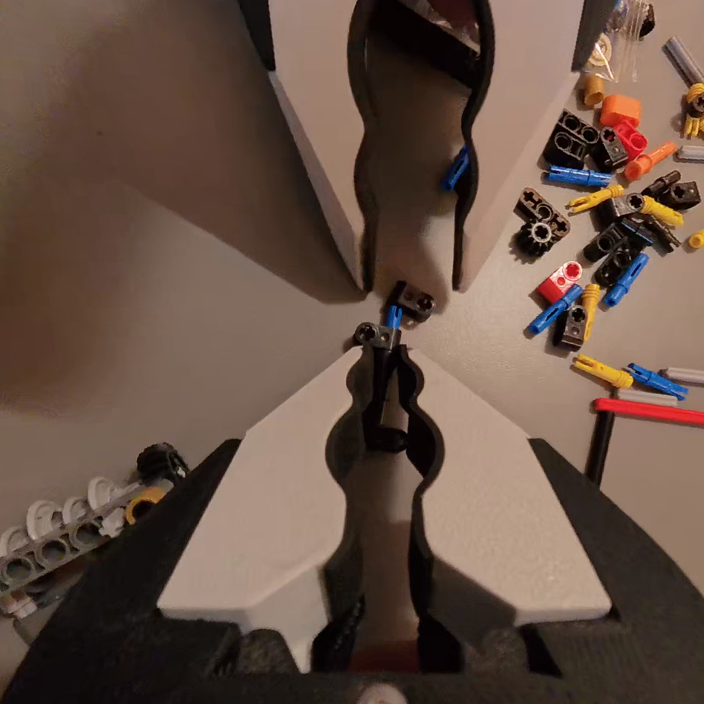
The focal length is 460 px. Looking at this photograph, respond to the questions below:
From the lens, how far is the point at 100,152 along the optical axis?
165 millimetres

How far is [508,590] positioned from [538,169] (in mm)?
163

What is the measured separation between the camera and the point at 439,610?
0.071 meters

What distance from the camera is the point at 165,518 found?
0.252 feet

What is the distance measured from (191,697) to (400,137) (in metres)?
0.176

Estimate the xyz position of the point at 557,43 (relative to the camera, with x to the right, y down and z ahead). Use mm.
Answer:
(47, -68, 107)

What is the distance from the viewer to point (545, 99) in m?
0.112

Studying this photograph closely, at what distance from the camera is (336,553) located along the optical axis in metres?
0.068

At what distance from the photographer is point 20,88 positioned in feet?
0.549

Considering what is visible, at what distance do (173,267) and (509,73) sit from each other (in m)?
0.112

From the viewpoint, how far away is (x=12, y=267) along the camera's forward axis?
0.504 ft

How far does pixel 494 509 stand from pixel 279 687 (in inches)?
1.69

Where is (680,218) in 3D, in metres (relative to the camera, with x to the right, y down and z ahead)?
(0.128, -0.051, 0.174)

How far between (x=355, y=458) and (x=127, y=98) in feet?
0.482

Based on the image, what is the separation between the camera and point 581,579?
62 mm

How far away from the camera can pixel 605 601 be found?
0.194 ft

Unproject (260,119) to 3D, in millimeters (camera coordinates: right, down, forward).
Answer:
(-31, -80, 173)
